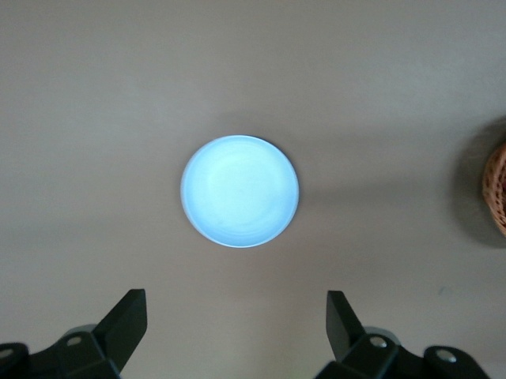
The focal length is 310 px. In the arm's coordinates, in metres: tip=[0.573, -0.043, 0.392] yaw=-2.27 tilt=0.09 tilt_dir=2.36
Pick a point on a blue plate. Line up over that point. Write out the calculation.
Blue plate: at (239, 185)
Spot straight below the gripper: (251, 190)
Error right in the image ~ -0.020 m
Error up in the image ~ 0.010 m
Image right, in the arm's axes = (cos(yaw), sin(yaw)) = (cos(-2.27), sin(-2.27)) = (-0.644, -0.765)
Image up, in the arm's axes = (-sin(yaw), cos(yaw)) = (0.765, -0.644)
Move = error right * image right + error up * image up = -0.020 * (-0.644, -0.765) + 0.010 * (0.765, -0.644) = (0.021, 0.009) m
New position = tip + move = (0.573, -0.043) + (0.021, 0.009) = (0.594, -0.034) m
Length of the move = sqrt(0.021**2 + 0.009**2) = 0.023 m
Lined up already (within 0.02 m)? 0.023 >= 0.02, so no
